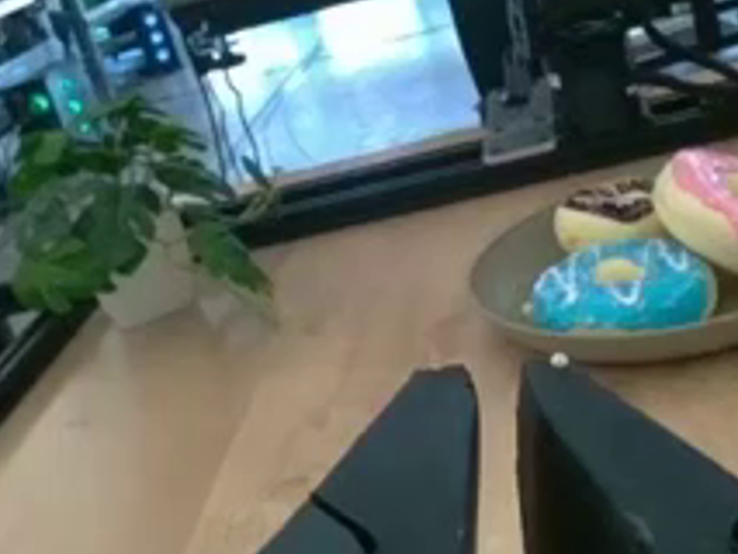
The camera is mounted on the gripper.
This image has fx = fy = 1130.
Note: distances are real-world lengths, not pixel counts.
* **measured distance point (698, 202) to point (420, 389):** 17 inches.
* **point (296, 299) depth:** 26 inches.
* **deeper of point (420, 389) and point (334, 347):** Point (334, 347).
